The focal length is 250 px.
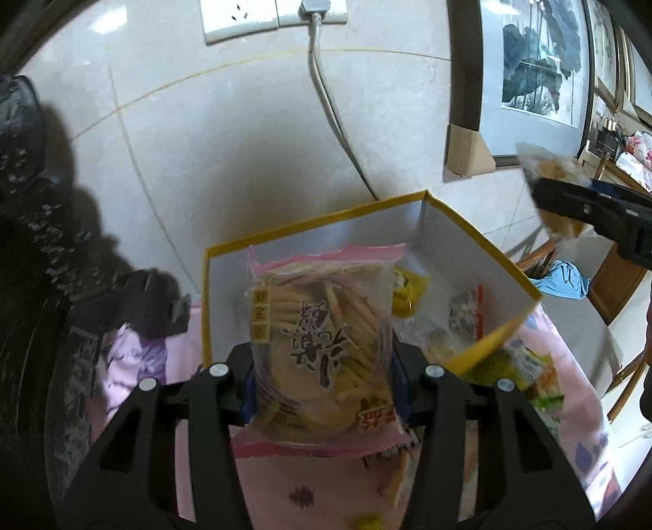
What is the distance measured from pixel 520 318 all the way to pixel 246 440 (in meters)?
0.23

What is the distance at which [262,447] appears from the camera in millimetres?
77

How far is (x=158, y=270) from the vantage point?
34.6cm

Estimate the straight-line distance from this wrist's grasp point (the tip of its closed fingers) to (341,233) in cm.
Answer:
21.7

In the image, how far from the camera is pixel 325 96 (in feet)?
0.87

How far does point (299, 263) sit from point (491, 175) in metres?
0.52

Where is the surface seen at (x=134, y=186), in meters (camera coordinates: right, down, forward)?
(-0.255, -0.099, 0.252)

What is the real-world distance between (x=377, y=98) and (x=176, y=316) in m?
0.42

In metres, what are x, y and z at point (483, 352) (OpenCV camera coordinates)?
(0.153, 0.089, 0.197)

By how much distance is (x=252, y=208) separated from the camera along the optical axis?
13.25 inches

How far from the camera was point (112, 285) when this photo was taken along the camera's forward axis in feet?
0.81

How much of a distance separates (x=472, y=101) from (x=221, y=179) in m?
0.38

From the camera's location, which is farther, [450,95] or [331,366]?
[450,95]

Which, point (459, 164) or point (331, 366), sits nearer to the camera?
point (331, 366)

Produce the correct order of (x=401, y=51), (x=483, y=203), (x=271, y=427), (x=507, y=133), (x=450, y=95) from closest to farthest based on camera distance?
(x=271, y=427) < (x=401, y=51) < (x=450, y=95) < (x=507, y=133) < (x=483, y=203)

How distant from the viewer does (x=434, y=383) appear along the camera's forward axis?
6.9cm

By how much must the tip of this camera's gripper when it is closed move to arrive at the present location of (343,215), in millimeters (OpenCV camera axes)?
(24, -92, 189)

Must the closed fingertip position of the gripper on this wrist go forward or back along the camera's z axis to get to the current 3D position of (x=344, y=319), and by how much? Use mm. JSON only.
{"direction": "back", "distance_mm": 34}

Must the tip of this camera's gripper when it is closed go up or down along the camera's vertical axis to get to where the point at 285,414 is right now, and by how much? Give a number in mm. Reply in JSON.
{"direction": "down", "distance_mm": 23}

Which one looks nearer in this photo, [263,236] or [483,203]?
[263,236]

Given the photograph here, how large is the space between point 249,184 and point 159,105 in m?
0.17

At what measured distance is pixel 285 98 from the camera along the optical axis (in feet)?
0.83

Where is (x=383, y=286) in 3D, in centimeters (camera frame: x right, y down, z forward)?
(2.5, 1.1, 10.7)

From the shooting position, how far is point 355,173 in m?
0.35

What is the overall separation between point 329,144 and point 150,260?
322mm

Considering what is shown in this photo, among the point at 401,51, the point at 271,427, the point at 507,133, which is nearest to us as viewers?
the point at 271,427

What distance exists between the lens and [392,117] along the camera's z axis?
1.001 feet
